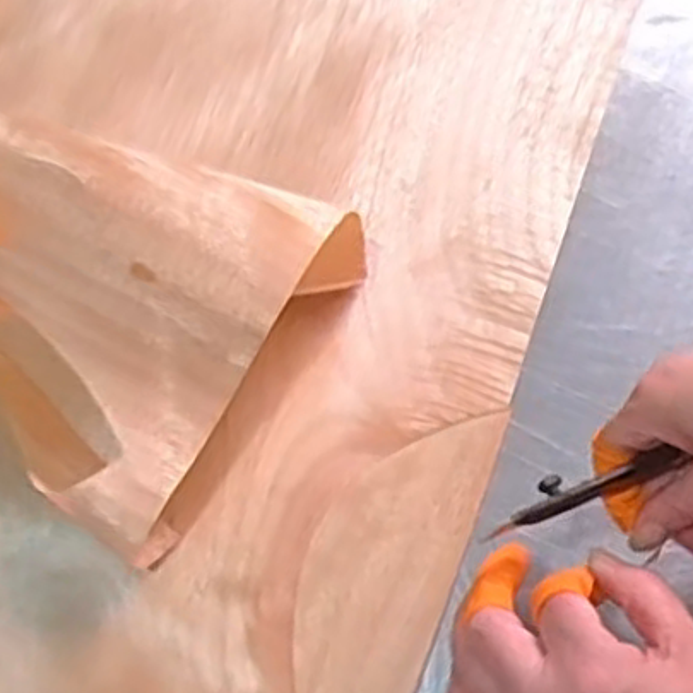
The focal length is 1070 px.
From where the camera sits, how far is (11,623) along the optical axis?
1.664 feet

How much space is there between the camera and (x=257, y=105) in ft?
1.97

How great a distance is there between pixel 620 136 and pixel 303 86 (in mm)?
182

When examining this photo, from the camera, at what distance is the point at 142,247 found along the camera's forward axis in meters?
0.47

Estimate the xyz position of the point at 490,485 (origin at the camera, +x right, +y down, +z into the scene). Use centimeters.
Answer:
(7.1, 6.9, 52.8)

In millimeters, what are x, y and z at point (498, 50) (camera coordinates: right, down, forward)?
(89, -173, 617)

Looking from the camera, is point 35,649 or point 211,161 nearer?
point 35,649

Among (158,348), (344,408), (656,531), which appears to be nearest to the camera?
(656,531)

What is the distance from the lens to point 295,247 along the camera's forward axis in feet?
1.54

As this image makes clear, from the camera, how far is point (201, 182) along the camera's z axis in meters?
0.48

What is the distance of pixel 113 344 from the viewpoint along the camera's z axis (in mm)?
482

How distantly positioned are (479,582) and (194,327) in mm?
164

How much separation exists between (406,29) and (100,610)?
14.07 inches

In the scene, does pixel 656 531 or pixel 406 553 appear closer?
pixel 656 531

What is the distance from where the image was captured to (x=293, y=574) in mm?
513

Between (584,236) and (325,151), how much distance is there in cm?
14.9

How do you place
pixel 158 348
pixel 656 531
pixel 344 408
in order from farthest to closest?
1. pixel 344 408
2. pixel 158 348
3. pixel 656 531

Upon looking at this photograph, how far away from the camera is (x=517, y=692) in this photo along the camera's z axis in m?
0.39

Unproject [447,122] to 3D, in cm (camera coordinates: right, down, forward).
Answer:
(5.7, -12.6, 60.0)

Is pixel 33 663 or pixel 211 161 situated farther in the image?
pixel 211 161

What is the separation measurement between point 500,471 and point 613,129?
212 mm

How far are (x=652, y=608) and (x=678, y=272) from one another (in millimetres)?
227

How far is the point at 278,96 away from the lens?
60.4 centimetres
